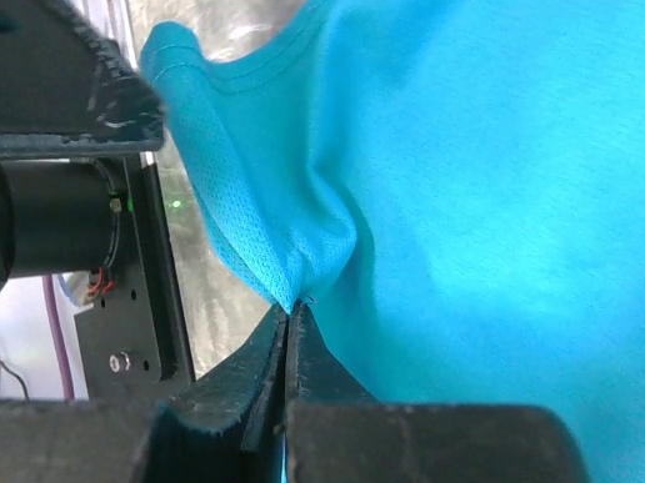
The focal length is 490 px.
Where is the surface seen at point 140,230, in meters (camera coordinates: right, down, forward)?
(-0.100, -0.006, 0.267)

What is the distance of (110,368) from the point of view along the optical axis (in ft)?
0.983

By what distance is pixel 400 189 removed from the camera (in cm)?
16.4

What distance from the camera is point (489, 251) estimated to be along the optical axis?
14.7cm

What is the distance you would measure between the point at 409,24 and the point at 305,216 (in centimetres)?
6.9

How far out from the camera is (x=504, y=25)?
0.459 ft

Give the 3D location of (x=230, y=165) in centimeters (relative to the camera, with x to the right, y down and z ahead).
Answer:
(-2.7, -2.2, 14.5)

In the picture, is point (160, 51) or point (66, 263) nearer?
point (160, 51)

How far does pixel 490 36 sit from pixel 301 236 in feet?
0.263

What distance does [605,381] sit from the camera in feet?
0.419

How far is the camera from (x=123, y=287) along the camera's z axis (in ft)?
0.918

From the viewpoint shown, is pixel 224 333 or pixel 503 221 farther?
pixel 224 333

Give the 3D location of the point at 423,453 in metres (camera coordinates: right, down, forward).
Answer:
(0.007, 0.014, 0.032)

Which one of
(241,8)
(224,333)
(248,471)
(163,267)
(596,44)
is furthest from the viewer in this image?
(163,267)

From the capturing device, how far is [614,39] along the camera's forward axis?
0.124m

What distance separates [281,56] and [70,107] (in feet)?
0.351

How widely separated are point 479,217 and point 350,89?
0.208ft

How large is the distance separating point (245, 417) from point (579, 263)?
103mm

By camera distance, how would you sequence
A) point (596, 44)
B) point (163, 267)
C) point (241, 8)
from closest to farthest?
point (596, 44)
point (241, 8)
point (163, 267)

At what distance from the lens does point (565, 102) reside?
0.432ft

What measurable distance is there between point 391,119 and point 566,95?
0.053 metres

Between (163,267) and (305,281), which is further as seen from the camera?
(163,267)

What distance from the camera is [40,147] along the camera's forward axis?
0.094 meters
